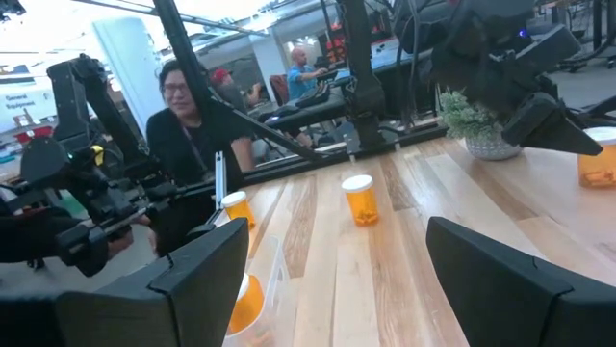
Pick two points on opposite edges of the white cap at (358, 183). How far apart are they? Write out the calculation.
Actual size ≈ 4.5 cm
Endpoints: (341, 186), (372, 181)
Size in the image = √((372 − 341)² + (186 − 181)²) = 31 px
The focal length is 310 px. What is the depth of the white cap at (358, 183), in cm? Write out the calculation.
Distance from the camera = focal length × actual size / size in the image = 310 × 4.5 / 31 = 45.0 cm
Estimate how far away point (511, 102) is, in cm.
36.7
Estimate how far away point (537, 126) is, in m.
0.32
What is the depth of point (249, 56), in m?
4.24
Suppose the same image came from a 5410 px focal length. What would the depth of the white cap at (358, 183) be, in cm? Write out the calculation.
Distance from the camera = focal length × actual size / size in the image = 5410 × 4.5 / 31 = 785.3 cm
